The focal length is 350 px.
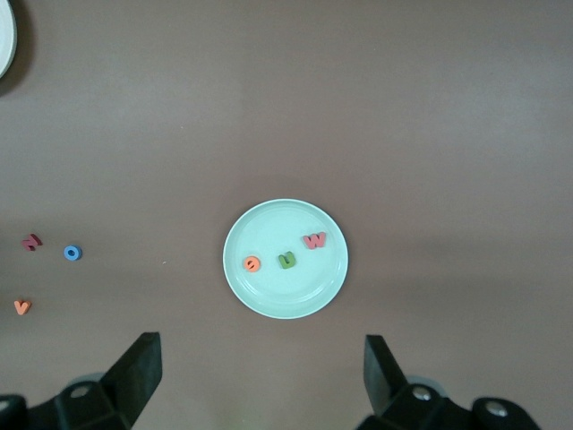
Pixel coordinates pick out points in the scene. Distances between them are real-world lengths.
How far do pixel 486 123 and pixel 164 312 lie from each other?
60.7 centimetres

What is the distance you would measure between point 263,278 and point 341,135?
10.29 inches

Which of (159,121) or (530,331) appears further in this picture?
(530,331)

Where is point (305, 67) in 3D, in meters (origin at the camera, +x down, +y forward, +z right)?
(-0.224, 0.519, 0.026)

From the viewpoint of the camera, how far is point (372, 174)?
21.45 inches

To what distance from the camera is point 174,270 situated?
1.908ft

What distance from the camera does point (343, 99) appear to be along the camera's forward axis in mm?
526

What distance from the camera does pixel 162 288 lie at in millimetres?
588

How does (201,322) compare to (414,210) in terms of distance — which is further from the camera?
(201,322)

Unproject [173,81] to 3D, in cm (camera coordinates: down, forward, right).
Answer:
(-20.7, 52.7, -17.7)

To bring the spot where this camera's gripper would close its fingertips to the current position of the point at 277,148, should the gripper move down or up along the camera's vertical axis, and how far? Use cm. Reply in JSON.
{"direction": "up", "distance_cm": 16.6}

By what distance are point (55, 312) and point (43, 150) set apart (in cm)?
27.7

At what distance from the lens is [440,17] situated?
50.3cm

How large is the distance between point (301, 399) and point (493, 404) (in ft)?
1.940

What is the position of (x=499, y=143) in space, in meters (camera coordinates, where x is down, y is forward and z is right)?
(-0.113, 0.532, 0.326)

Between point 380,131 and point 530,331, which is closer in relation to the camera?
point 380,131

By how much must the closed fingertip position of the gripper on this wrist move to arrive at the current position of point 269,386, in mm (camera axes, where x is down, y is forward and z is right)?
(244, 452, -23)

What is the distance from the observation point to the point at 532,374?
23.55 inches

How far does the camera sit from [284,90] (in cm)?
52.6

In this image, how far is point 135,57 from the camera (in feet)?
1.713

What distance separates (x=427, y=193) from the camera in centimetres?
54.8

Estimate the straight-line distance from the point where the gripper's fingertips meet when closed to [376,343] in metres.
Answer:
0.054

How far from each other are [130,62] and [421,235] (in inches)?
20.82

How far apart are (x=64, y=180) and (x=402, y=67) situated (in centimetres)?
56.1

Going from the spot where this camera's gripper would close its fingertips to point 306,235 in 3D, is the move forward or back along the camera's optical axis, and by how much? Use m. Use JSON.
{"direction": "forward", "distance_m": 0.395}
